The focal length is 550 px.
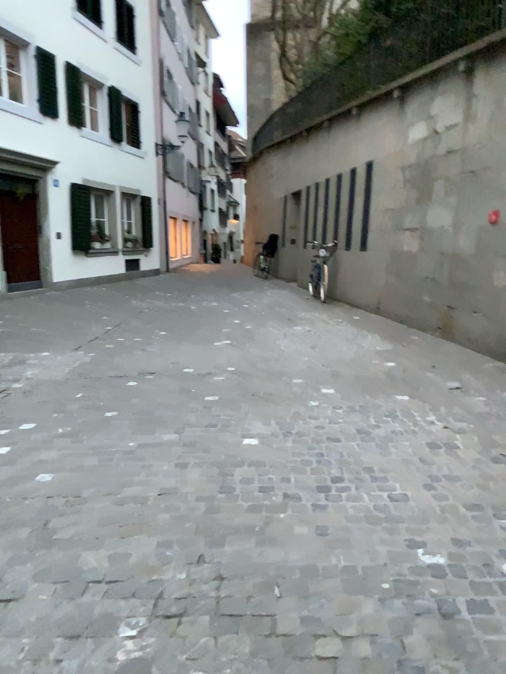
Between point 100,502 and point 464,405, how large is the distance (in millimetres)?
2524

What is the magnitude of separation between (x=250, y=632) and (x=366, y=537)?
0.72 metres

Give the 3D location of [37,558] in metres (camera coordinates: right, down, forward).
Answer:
(-0.89, 0.94, 2.28)

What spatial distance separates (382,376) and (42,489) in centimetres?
285

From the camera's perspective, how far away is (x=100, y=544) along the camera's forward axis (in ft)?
7.72

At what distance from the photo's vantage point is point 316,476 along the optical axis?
115 inches

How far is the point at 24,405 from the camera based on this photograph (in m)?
4.32

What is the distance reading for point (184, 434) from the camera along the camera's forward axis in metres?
3.59

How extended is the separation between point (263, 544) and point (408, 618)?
0.66 m

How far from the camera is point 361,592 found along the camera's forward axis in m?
1.98

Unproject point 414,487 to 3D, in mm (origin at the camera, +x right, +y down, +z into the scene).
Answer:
(802, 781, 2748)

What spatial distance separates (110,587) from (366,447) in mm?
1719

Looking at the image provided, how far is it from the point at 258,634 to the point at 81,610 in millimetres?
635

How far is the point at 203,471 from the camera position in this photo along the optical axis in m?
3.04

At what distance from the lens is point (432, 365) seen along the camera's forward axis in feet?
16.1

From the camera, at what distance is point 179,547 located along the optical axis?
2305mm

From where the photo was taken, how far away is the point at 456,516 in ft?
8.08

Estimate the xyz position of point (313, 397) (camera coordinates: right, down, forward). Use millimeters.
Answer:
(470, 519, 4227)
